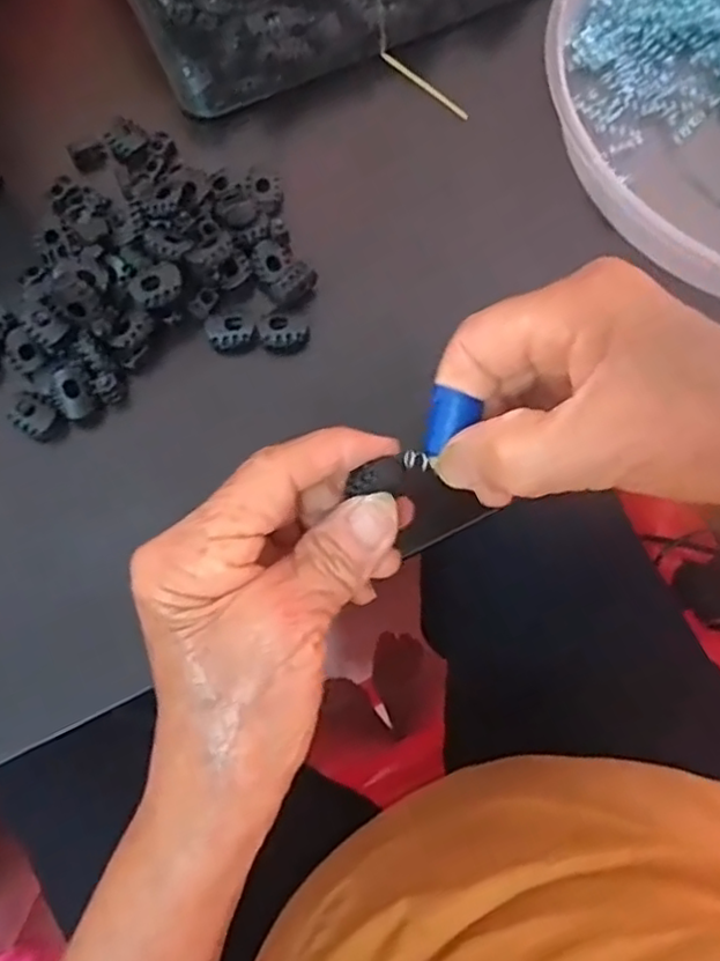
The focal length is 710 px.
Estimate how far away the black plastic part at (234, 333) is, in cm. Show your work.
Opposite edges: (205, 333), (257, 333)
Physical span ~ 2.3 cm
Span in pixels = 257 - 205 = 52 px
Distance = focal length * physical span / span in pixels = 710 * 2.3 / 52 = 31.4 cm
